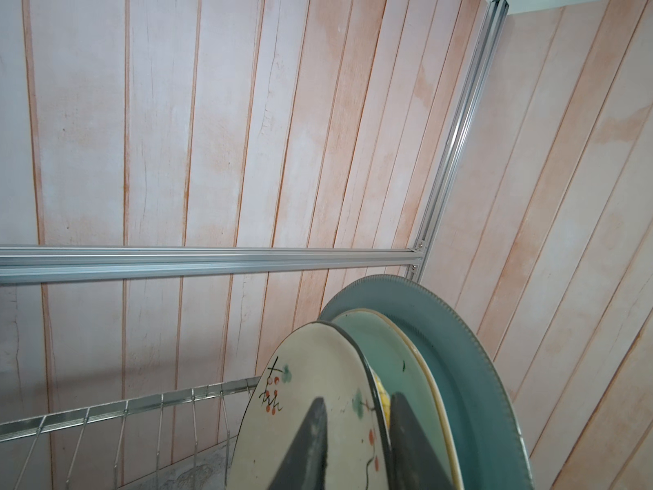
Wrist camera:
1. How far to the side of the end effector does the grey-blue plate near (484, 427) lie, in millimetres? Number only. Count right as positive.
+64
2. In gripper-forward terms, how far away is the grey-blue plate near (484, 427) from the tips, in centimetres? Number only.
2.3
